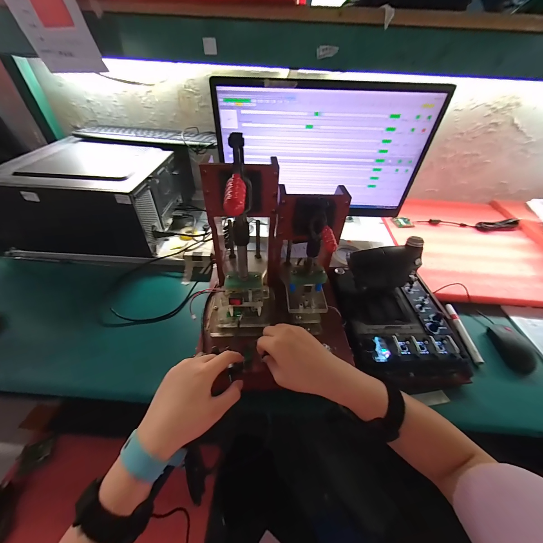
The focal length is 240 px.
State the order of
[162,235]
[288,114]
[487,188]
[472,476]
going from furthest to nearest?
[487,188], [162,235], [288,114], [472,476]

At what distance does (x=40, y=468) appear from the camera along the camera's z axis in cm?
49.1

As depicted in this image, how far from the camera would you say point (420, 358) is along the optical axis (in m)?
0.392

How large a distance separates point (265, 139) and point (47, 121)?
0.670 metres

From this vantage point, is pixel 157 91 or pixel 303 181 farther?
pixel 157 91

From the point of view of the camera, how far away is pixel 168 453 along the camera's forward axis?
0.770 ft

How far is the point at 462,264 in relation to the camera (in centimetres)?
63.8

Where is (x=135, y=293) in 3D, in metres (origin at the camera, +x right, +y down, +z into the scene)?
(-0.317, 0.052, 0.554)

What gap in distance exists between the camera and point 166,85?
2.346ft

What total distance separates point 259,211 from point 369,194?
16.13 inches

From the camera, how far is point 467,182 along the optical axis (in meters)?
0.805

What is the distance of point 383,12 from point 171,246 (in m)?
0.607

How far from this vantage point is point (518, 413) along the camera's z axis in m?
0.400

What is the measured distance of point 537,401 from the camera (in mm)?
411

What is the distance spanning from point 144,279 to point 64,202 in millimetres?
248

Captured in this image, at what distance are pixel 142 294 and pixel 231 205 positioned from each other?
0.436 meters

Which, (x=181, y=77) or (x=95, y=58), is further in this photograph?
(x=181, y=77)

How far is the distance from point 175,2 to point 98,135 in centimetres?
51.1

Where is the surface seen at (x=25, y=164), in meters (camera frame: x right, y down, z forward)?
(-0.595, -0.259, 0.574)

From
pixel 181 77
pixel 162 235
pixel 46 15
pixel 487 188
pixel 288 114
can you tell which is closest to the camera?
pixel 46 15

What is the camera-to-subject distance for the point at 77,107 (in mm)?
759

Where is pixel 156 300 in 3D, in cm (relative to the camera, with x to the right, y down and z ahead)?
(-26.3, 6.7, 54.4)

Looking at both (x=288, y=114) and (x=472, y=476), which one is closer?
(x=472, y=476)
